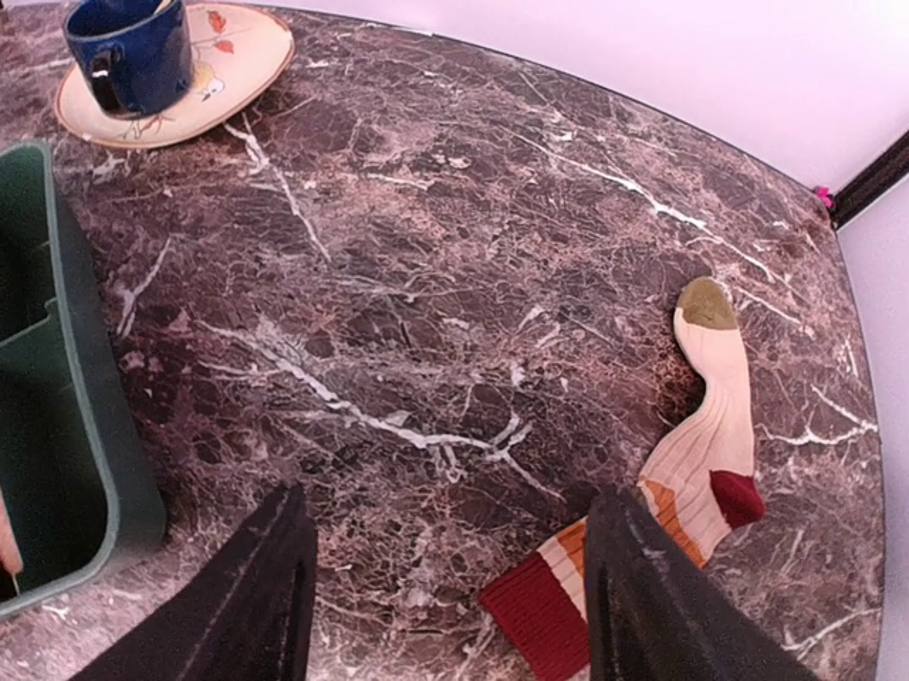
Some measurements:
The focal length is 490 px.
Q: how far are the fingertips from the tan sock located at (696, 481)?
252 millimetres

Determine whether the green tray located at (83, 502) is within 400 millimetres of the end-effector fingertips. (yes/no)
yes

